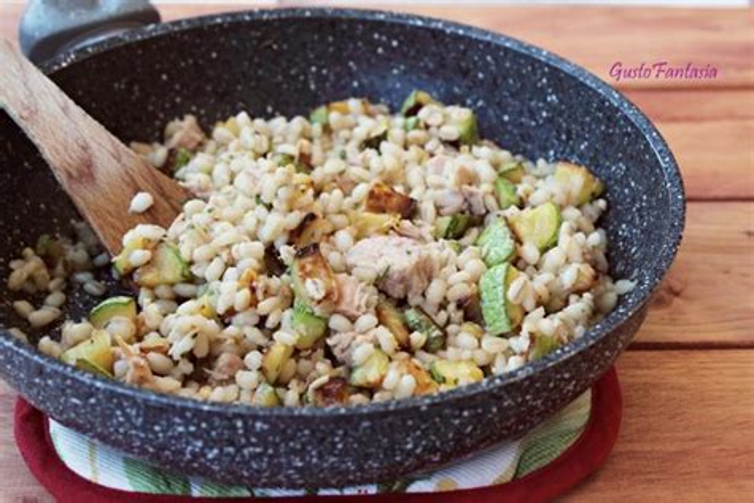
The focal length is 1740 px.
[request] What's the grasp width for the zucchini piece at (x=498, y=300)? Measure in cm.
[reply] Close to 1.5cm.
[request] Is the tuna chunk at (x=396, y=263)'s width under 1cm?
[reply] no
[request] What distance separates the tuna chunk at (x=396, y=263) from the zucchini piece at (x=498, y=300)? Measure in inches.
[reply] It's about 1.6in.
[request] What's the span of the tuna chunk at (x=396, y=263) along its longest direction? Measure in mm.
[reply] About 34mm, I think.
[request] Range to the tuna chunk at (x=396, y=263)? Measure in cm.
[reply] About 63.9cm from the camera.
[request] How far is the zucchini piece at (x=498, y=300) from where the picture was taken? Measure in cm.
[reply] Around 64.4cm.
